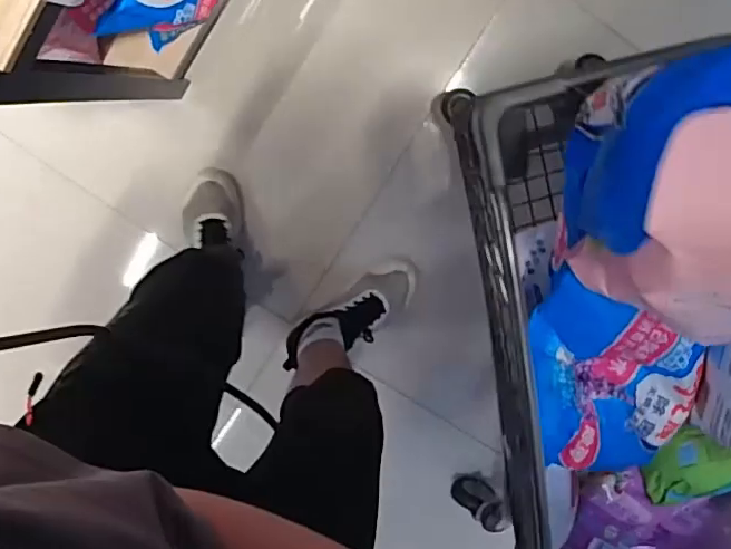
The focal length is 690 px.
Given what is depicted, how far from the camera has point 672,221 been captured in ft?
0.840

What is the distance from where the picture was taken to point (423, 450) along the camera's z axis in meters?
1.397

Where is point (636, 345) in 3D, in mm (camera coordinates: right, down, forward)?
(247, 64, 587)

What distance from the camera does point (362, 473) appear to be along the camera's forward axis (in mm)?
734

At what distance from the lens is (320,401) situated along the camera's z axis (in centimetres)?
88.6

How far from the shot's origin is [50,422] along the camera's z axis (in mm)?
514

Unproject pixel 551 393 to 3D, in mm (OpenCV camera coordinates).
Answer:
(174, 110, 617)

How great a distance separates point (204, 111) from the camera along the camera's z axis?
121.2 centimetres

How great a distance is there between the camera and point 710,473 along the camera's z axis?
2.331ft

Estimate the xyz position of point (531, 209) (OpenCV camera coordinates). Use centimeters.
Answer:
(18.4, -7.1, 74.0)

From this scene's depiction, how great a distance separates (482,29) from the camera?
1143 millimetres

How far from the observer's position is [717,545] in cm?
71.9
